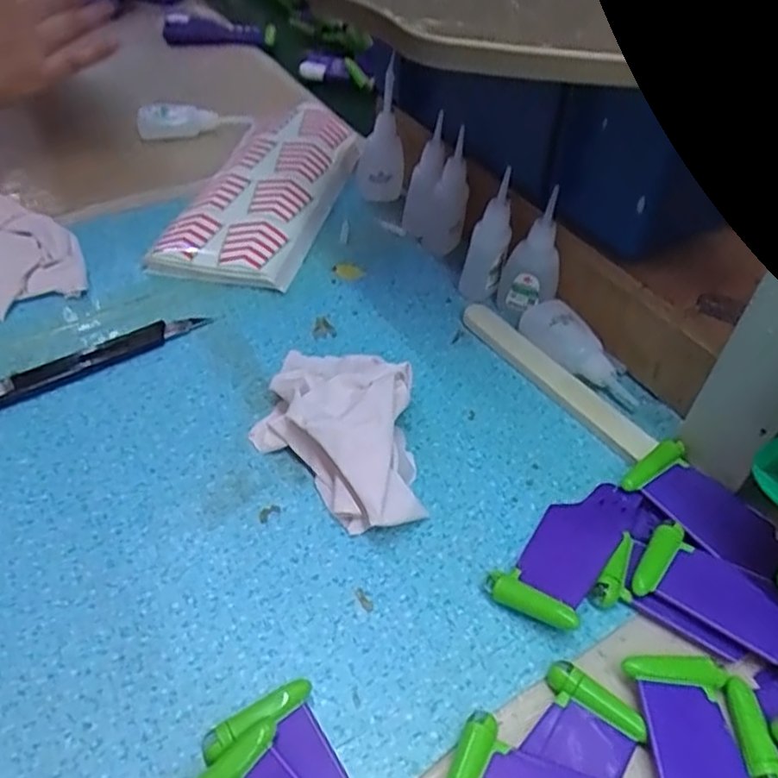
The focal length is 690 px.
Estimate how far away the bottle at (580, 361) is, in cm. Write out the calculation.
Edges: (524, 311), (638, 405)
Actual span ~ 9.0 cm
Span in pixels = sqrt((638 - 524)**2 + (405 - 311)**2) = 148 px
Depth = focal length * actual span / span in pixels = 690 * 9.0 / 148 = 42.0 cm
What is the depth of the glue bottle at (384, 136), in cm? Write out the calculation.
Edges: (393, 49), (393, 200)
Actual span ~ 11.4 cm
Span in pixels = 200 - 49 = 151 px
Depth = focal length * actual span / span in pixels = 690 * 11.4 / 151 = 52.1 cm
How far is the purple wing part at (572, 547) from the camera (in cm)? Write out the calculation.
Edges: (607, 483), (533, 619)
Actual span ~ 7.3 cm
Span in pixels = sqrt((607 - 533)**2 + (619 - 483)**2) = 155 px
Depth = focal length * actual span / span in pixels = 690 * 7.3 / 155 = 32.5 cm
